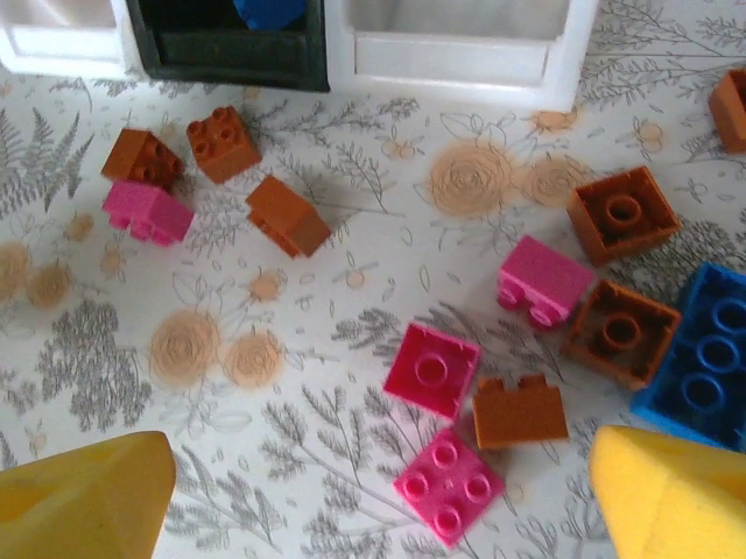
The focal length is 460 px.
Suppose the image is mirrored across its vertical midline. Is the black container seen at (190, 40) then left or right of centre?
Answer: right
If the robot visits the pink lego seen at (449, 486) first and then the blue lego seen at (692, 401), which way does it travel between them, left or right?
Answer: right
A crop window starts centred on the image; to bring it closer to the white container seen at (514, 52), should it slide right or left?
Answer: right
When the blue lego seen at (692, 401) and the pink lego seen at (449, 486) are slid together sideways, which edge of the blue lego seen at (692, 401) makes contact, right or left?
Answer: left
